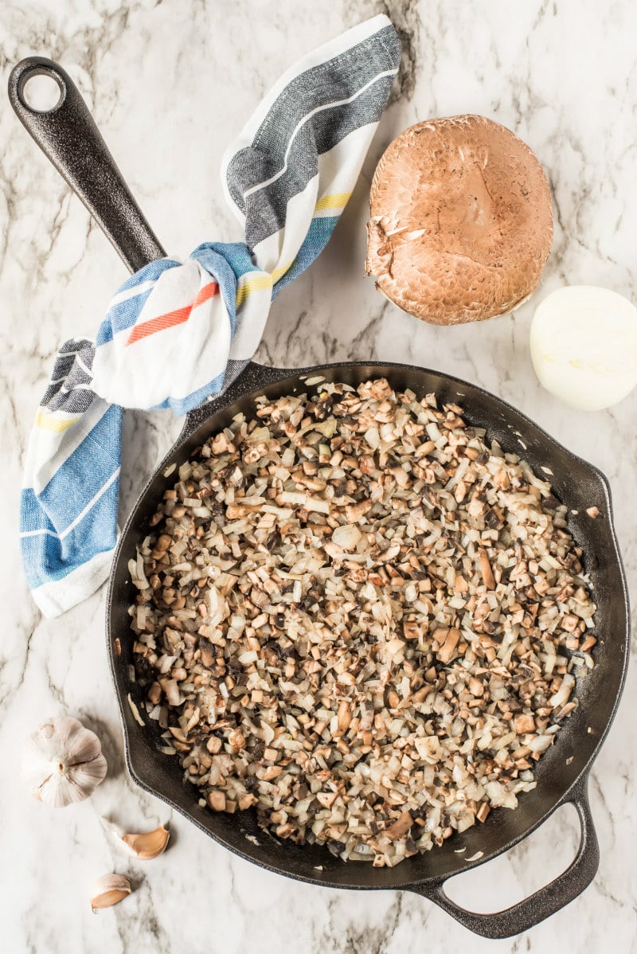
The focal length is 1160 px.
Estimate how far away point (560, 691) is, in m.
0.694
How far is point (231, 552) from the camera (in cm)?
68.3
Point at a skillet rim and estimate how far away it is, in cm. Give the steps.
Location: (247, 391)
Edge pixels: (259, 365), (461, 872)
Size in the image = √((461 − 259)² + (872 − 365)²) = 546 px
Real size ≈ 31.5 cm
Depth = focal length × real size / size in the image = 1160 × 31.5 / 546 = 66.9 cm
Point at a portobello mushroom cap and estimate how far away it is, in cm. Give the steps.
Location: (459, 220)
Edge pixels: (449, 323), (468, 115)
Size in the image = √((468 − 449)² + (323 − 115)²) = 209 px
Real size ≈ 11.7 cm
Depth = focal length × real size / size in the image = 1160 × 11.7 / 209 = 64.9 cm
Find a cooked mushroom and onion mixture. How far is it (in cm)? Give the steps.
Location: (358, 618)
Edge pixels: (279, 400), (439, 843)
Size in the image = √((439 − 279)² + (843 − 400)²) = 471 px
Real size ≈ 27.8 cm
Depth = focal length × real size / size in the image = 1160 × 27.8 / 471 = 68.5 cm
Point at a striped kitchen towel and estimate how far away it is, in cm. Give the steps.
Location: (197, 307)
Edge pixels: (25, 569), (388, 21)
Size in the image = √((388 − 25)² + (569 − 21)²) = 657 px
Real size ≈ 38.8 cm
Depth = focal length × real size / size in the image = 1160 × 38.8 / 657 = 68.5 cm
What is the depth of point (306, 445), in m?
0.691
